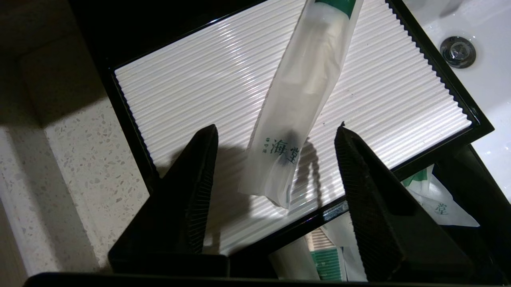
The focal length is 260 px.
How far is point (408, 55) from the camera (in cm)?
19.0
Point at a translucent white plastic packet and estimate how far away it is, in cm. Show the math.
Position in the image: (307, 74)
Endpoints: (271, 84), (323, 104)
Apparent size = √((323 − 271)² + (104 − 84)²) = 56 px
Actual size ≈ 3.9 cm
Depth = focal length × actual size / apparent size = 260 × 3.9 / 56 = 18.1 cm
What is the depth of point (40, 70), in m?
0.26
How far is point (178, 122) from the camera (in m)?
0.18
